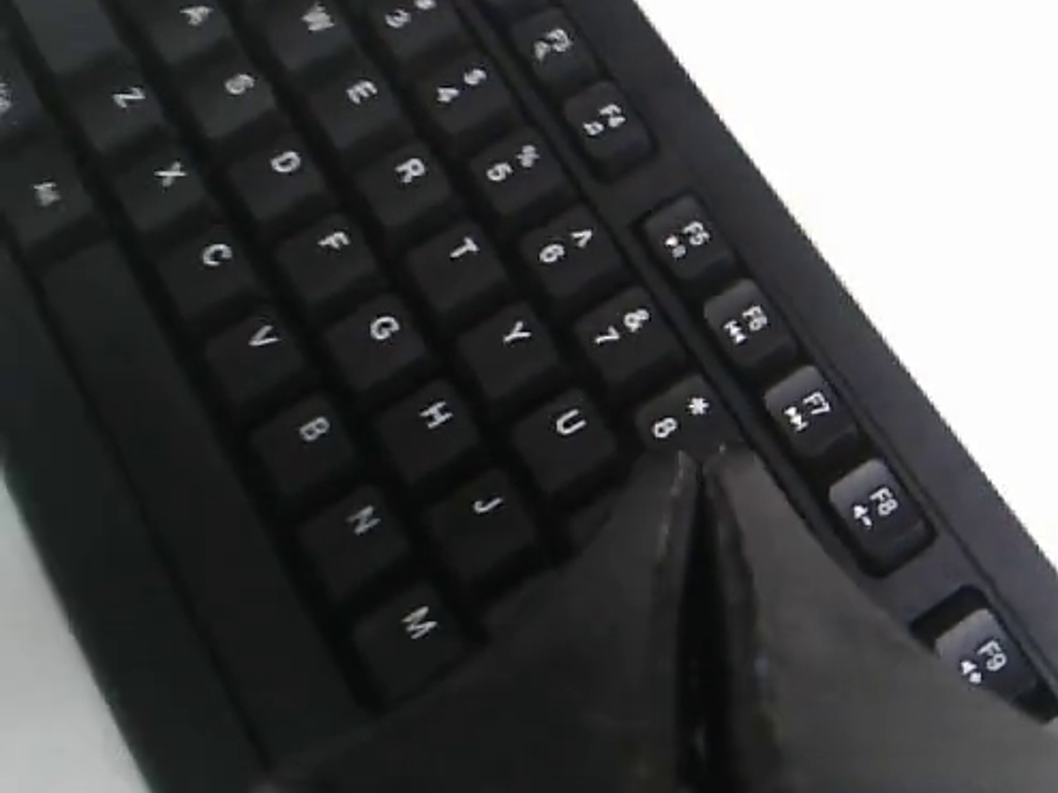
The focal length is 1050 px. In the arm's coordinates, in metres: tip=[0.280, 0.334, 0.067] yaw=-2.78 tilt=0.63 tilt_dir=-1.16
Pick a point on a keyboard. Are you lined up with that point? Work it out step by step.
Keyboard: at (388, 238)
Spot straight below the gripper: (696, 585)
Error right in the image ≈ -0.058 m
Error up in the image ≈ 0.061 m
Image right, in the arm's axes = (cos(yaw), sin(yaw)) = (cos(-2.78), sin(-2.78)) = (-0.935, -0.354)
Image up, in the arm's axes = (-sin(yaw), cos(yaw)) = (0.354, -0.935)
Move = error right · image right + error up · image up = -0.058 · (-0.935, -0.354) + 0.061 · (0.354, -0.935) = (0.076, -0.037) m
New position = tip + move = (0.280, 0.334) + (0.076, -0.037) = (0.356, 0.297) m
Distance to move = √(0.076² + (-0.037)²) = 0.085 m
Lined up (within 0.02 m)? 0.085 ≥ 0.02, so no
